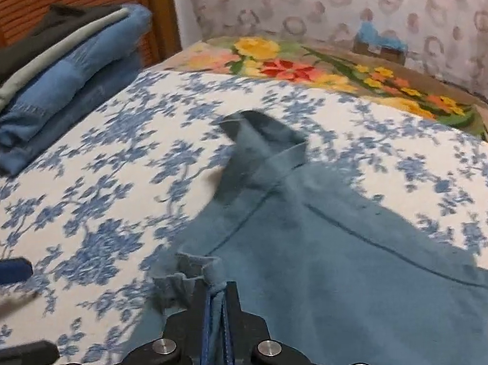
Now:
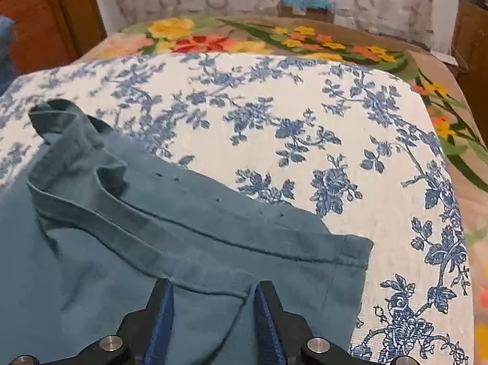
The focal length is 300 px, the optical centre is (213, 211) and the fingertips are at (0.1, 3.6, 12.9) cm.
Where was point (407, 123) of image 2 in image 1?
out of view
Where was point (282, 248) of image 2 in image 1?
[458, 276]
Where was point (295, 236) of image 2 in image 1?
[465, 268]
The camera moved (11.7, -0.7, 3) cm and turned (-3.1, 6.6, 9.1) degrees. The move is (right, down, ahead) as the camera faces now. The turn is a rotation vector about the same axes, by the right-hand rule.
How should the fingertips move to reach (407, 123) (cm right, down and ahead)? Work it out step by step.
In image 1: out of view, so can't triangulate
Estimated depth: about 18.7 cm
Right of the camera: about 14.8 cm
Down from the camera: about -6.7 cm
From the fingertips = (right, down, depth) - fingertips = (14.8, -6.7, 18.7) - (0.1, 3.6, 12.9) = (14.7, -10.3, 5.8) cm
Between the fingers? no
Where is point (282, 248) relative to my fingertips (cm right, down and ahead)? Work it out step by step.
In image 1: (458, 276)
Lens distortion: too large to triangulate
Estimated depth: about 13.5 cm
Right of the camera = (x - centre x) * depth / focal length = (282 - 213) * 13.5 / 300 = 3.1 cm
Down from the camera = (y - centre y) * depth / focal length = (248 - 211) * 13.5 / 300 = 1.7 cm
From the fingertips = (right, down, depth) - fingertips = (3.1, 1.7, 13.5) - (0.1, 3.6, 12.9) = (3.0, -1.9, 0.6) cm
Between the fingers? maybe
